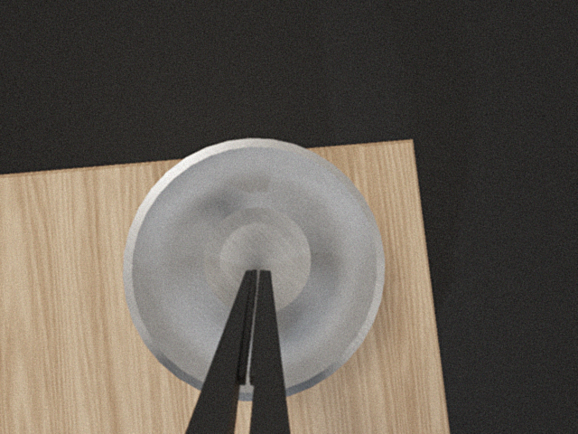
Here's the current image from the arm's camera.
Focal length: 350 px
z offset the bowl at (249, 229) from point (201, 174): 2.5 cm
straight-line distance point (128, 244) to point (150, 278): 1.9 cm
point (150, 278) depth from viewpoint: 13.6 cm
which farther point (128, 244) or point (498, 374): point (498, 374)
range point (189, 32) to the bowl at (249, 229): 81.6 cm
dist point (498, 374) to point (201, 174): 96.7 cm
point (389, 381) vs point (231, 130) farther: point (231, 130)
